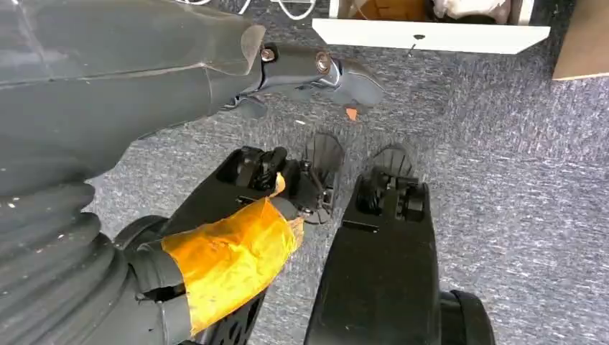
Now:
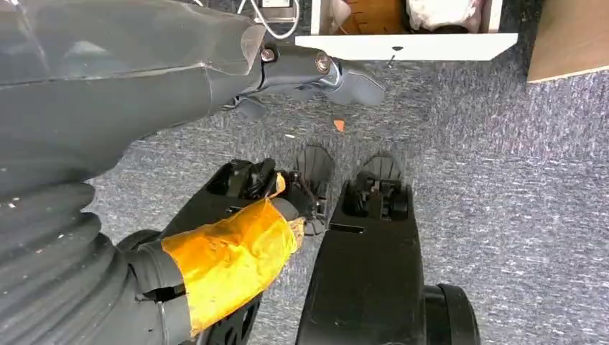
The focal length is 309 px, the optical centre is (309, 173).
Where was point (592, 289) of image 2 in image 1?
[598, 295]
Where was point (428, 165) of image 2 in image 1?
[440, 160]
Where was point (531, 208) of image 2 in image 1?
[544, 211]
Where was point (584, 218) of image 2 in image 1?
[597, 223]
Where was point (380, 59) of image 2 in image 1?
[399, 47]
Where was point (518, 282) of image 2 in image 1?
[522, 283]
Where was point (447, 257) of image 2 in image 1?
[452, 254]
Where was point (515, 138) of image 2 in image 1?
[534, 137]
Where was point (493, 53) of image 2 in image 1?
[519, 47]
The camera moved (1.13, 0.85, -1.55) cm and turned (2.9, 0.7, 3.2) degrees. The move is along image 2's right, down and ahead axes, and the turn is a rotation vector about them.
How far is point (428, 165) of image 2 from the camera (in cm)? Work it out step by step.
Match in image 1: (440, 160)
Lens distortion: small
Without the rotation = (440, 160) rotated by (-2.9, -0.7, -3.2) degrees = (435, 169)
Parallax in x = 435 - 428 = 7 px, too small to triangulate
Depth ~ 75.3 cm
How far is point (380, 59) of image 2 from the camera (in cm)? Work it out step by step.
Match in image 1: (399, 47)
Lens distortion: small
Without the rotation = (399, 47) rotated by (-2.9, -0.7, -3.2) degrees = (387, 61)
Parallax in x = 387 - 380 = 7 px, too small to triangulate
Depth ~ 72.9 cm
